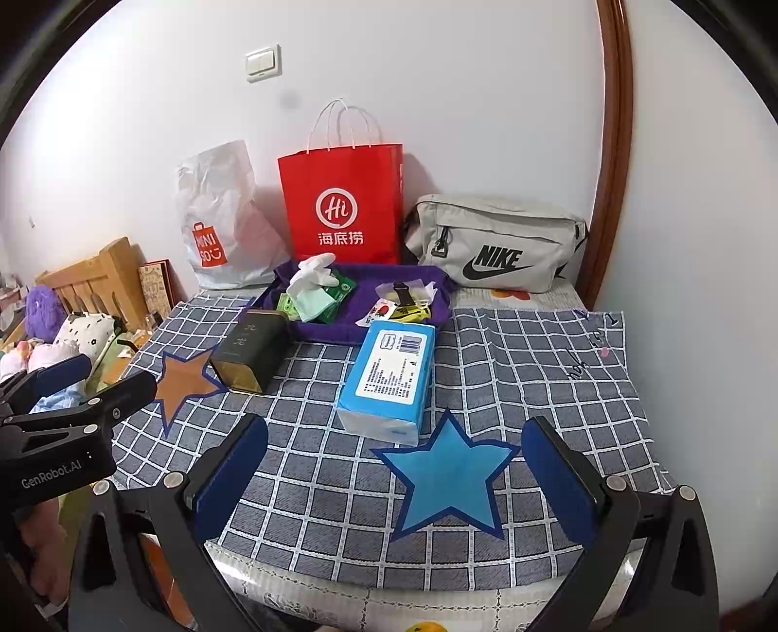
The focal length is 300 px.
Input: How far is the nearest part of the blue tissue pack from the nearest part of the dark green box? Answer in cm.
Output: 12.7
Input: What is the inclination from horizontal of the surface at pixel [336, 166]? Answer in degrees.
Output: 87
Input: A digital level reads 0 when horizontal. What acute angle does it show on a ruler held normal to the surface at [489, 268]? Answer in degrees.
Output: 5
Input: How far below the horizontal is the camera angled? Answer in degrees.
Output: 36
